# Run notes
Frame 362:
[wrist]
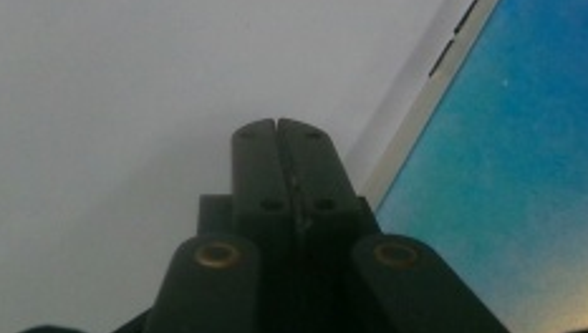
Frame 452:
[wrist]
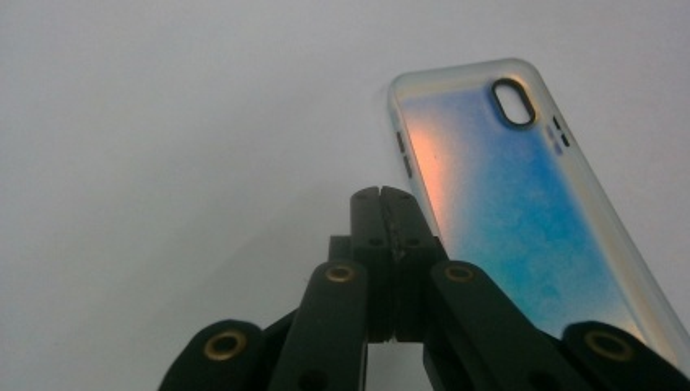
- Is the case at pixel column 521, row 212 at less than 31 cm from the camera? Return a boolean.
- true
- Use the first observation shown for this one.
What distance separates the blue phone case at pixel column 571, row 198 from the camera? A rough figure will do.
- Close to 12 cm.
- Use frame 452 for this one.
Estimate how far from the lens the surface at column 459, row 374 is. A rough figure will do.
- Somewhere near 6 cm.
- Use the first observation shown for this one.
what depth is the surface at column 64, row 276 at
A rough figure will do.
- Somewhere near 11 cm.
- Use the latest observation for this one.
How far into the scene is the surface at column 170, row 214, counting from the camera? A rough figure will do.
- Around 15 cm.
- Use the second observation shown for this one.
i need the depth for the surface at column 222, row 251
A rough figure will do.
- That's 14 cm.
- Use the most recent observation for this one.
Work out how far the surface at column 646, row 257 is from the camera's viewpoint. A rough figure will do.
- That's 14 cm.
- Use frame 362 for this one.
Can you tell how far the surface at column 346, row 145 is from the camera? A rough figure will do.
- 12 cm, roughly.
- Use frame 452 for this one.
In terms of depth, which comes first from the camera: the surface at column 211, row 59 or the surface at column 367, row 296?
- The surface at column 367, row 296 is closer to the camera.
